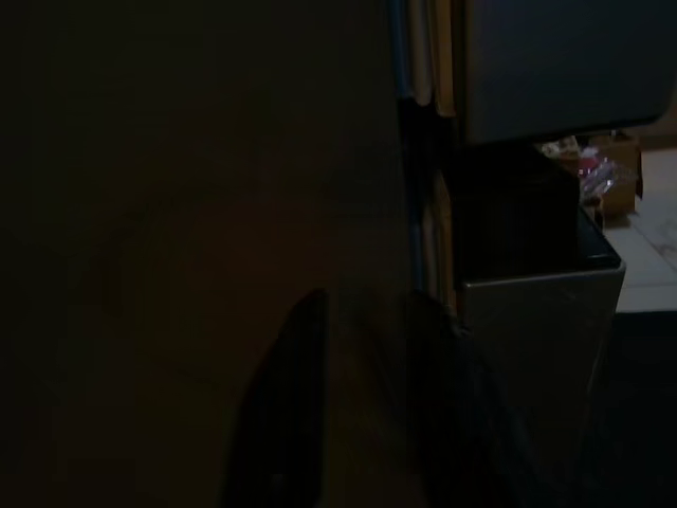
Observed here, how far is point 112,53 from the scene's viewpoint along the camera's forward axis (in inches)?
3.19

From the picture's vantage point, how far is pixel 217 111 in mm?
86

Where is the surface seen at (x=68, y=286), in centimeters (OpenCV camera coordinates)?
(-5.9, 0.7, 9.3)

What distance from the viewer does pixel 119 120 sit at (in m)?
0.09

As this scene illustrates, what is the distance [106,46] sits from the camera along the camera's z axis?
81mm

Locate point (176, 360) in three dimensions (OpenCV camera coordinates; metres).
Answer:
(-0.028, 0.018, 0.074)

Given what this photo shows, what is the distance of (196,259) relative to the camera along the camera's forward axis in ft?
0.29

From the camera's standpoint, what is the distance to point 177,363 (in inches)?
2.87

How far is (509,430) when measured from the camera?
0.06 m

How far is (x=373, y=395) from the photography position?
97 mm

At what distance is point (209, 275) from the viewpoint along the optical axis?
8.6 cm
